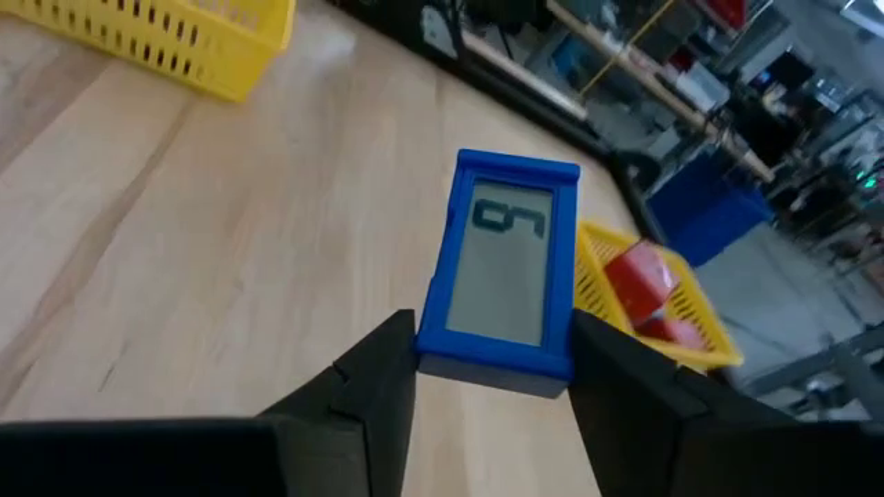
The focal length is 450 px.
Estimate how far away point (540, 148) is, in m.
0.55
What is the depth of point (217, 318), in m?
0.20
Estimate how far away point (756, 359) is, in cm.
266.0
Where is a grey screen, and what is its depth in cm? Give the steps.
Pixel: (504, 262)
Edge pixels: (461, 255), (545, 268)
Apparent size = √((545 − 461)² + (268 − 255)²) = 85 px
True size ≈ 2.0 cm
Distance from the camera = focal length × true size / apparent size = 450 × 2.0 / 85 = 10.6 cm
